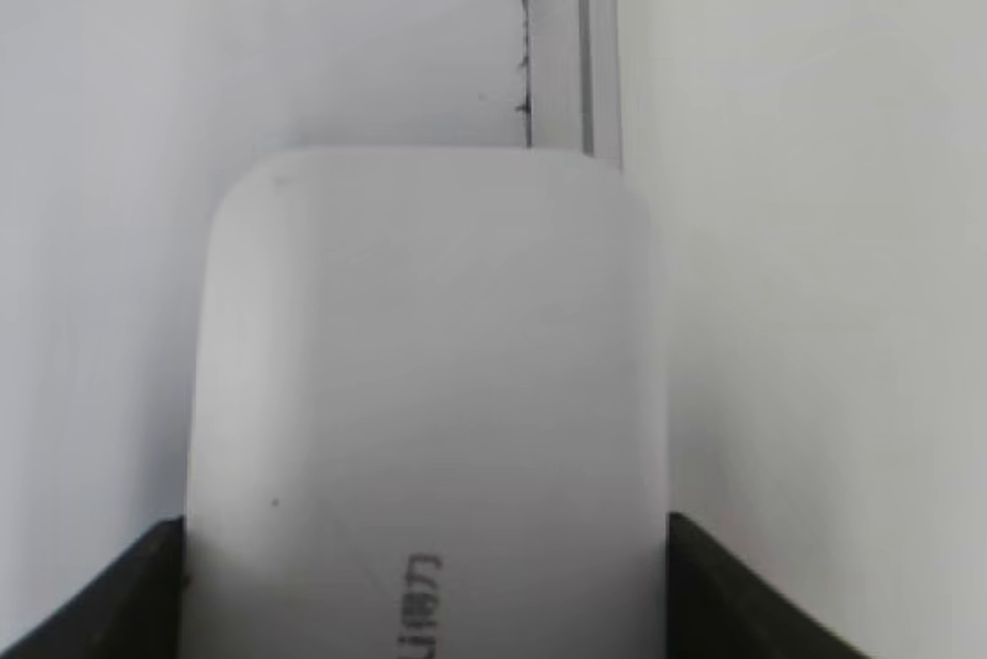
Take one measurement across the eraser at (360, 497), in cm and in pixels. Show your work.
True size ≈ 6.0 cm
Opposite edges: (188, 496), (667, 500)
Apparent size = sqrt((667 - 188)^2 + (500 - 496)^2) = 479 px
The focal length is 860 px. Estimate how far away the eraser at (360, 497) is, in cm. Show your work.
Depth = focal length * true size / apparent size = 860 * 6.0 / 479 = 10.8 cm
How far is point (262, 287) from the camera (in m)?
0.11
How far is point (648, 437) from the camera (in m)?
0.11
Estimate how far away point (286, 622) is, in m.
0.10
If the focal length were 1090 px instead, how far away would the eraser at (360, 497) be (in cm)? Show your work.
Depth = focal length * true size / apparent size = 1090 * 6.0 / 479 = 13.7 cm
